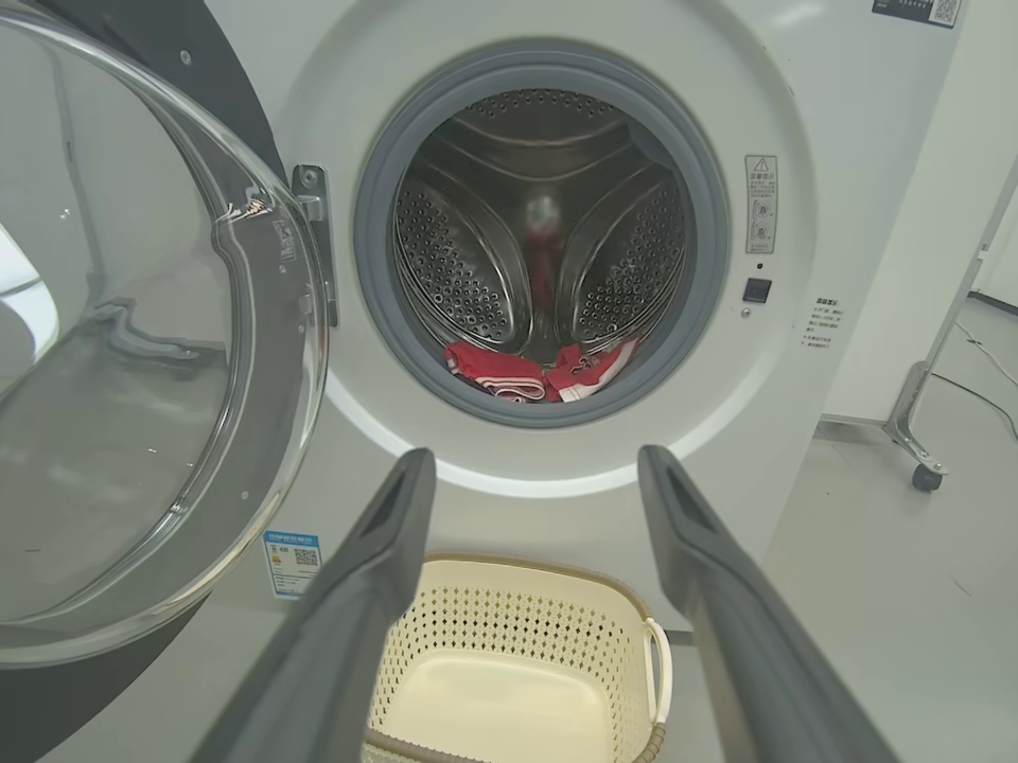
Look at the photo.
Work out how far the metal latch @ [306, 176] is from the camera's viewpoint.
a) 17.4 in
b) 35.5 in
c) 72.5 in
a)
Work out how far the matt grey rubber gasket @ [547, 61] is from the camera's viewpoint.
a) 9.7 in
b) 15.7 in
b)
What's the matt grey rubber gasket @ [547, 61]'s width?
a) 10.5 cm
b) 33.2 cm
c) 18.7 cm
b)
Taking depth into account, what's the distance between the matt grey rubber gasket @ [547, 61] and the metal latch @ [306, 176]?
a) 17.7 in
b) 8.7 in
b)
